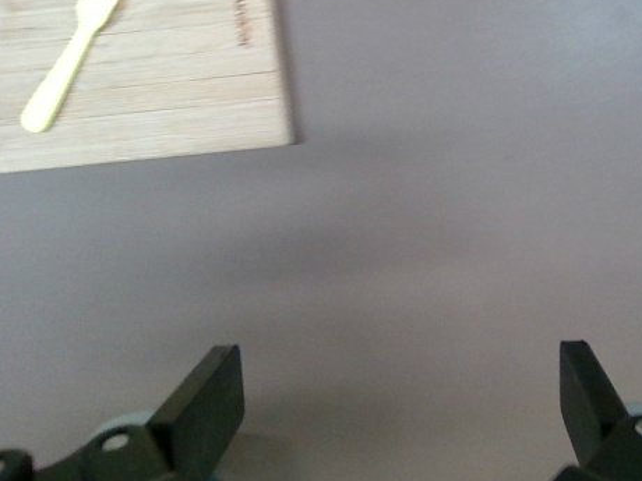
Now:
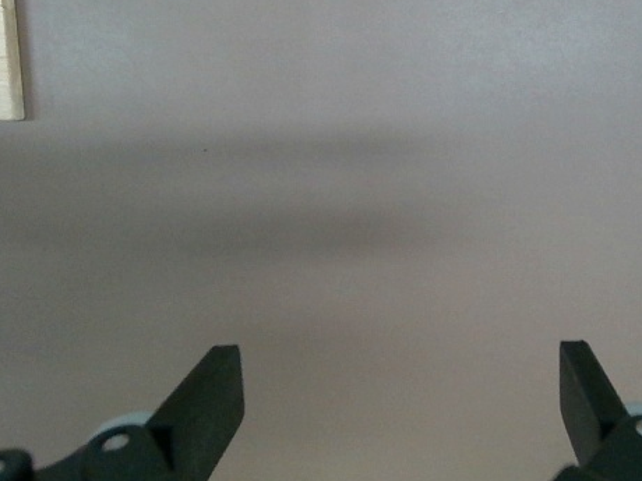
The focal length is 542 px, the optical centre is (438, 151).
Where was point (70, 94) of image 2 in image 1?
[342, 108]
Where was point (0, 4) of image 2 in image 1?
[266, 9]
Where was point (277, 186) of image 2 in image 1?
[597, 192]
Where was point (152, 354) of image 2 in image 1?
[452, 406]
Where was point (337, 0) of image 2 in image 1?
out of view
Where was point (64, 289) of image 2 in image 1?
[346, 338]
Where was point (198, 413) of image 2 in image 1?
on the gripper
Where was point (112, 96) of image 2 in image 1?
[392, 105]
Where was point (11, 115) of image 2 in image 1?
[284, 139]
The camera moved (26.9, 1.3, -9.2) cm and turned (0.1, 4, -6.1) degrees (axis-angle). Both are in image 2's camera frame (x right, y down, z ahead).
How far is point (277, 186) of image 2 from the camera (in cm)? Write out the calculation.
Same point in image 1: (597, 192)
Lens distortion: small
With the camera's turn undone = (597, 192) rotated by (-0.1, -4, 6.1) degrees = (552, 207)
Shift in x = 552 - 277 = 275 px
Pixels from centre = 552 - 438 = 114 px
Depth = (focal length × move right - pixels from centre × move ahead) / shift = (542 × 26.9 - 114 × (-9.2)) / 275 = (14579.8 - (-1048.8)) / 275 = 15628.6 / 275 = 56.8 cm
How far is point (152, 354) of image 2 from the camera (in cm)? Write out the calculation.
Same point in image 1: (452, 406)
Lens distortion: small
With the camera's turn undone = (452, 406) rotated by (-0.1, -4, 6.1) degrees = (387, 406)
Shift in x = 387 - 152 = 235 px
Pixels from centre = 387 - 438 = -51 px
Depth = (focal length × move right - pixels from centre × move ahead) / shift = (542 × 26.9 - (-51) × (-9.2)) / 235 = (14579.8 - 469.2) / 235 = 14110.6 / 235 = 60.0 cm
